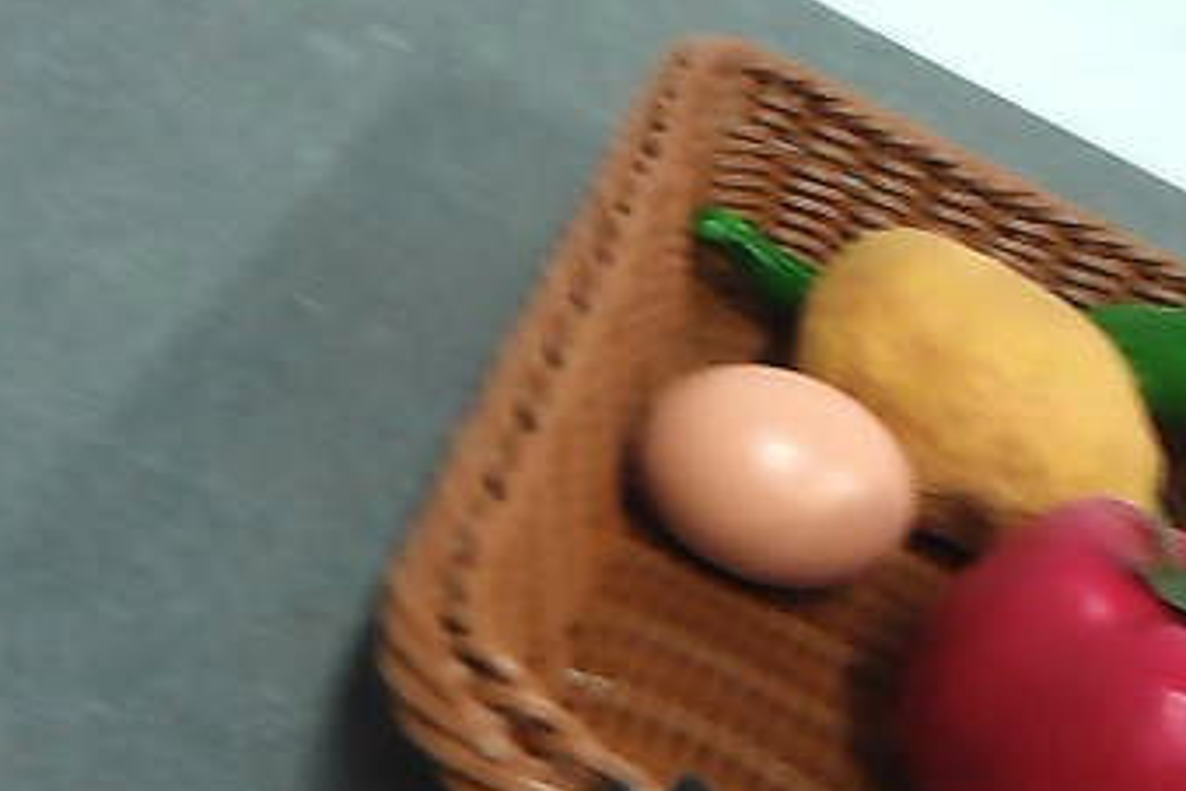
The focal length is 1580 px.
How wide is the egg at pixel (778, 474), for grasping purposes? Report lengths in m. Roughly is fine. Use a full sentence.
The real width of the egg at pixel (778, 474) is roughly 0.04 metres.

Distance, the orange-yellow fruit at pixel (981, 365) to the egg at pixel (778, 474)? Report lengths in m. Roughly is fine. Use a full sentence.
The vector from the orange-yellow fruit at pixel (981, 365) to the egg at pixel (778, 474) has a length of 0.06 metres.

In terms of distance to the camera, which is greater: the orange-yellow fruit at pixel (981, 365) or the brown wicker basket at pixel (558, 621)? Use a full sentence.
Depth comparison of the orange-yellow fruit at pixel (981, 365) and the brown wicker basket at pixel (558, 621): the farther is the orange-yellow fruit.

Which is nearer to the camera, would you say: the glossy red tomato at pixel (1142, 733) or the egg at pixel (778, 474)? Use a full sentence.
Of the egg at pixel (778, 474) and the glossy red tomato at pixel (1142, 733), the one nearer the lens is the glossy red tomato.

